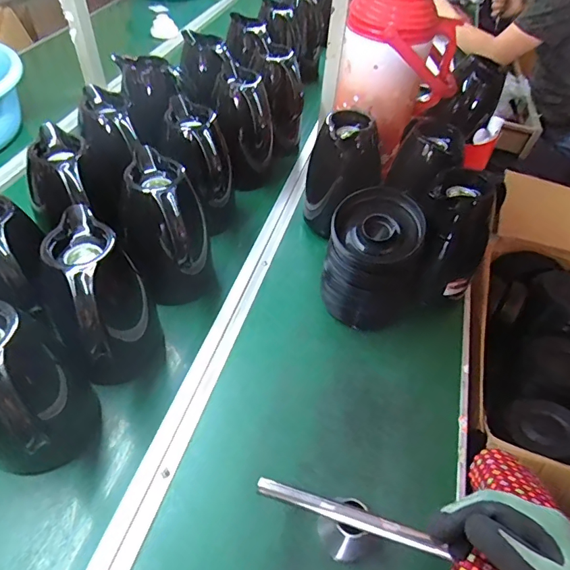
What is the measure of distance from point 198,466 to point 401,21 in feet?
2.422

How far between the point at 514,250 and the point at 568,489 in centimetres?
47.6

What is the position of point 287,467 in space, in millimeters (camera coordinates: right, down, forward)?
(3, 221, 542)

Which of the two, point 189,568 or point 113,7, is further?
point 113,7

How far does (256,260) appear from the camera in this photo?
0.773 metres

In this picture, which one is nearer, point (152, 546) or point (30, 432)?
point (30, 432)

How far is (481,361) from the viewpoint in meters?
0.690

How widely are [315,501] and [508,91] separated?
1548 millimetres

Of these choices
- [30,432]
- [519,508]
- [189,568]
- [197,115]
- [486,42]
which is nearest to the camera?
[519,508]

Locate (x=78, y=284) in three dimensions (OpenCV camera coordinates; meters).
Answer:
(-0.214, 0.000, 0.467)

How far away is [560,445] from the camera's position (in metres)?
0.672

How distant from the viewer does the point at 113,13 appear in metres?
1.572

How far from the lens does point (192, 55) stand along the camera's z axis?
3.032ft

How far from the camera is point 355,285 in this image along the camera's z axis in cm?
61.3

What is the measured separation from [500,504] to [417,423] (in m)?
0.235

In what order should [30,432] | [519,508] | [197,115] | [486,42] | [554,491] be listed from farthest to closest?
1. [486,42]
2. [197,115]
3. [554,491]
4. [30,432]
5. [519,508]

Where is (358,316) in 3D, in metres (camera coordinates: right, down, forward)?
(0.107, 0.046, 0.651)

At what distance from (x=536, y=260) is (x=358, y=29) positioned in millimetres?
554

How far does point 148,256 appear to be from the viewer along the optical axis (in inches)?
26.02

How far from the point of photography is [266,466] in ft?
1.784

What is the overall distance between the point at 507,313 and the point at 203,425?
0.584 m

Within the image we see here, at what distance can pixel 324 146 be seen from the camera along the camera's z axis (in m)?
0.709

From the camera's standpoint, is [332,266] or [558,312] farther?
[558,312]
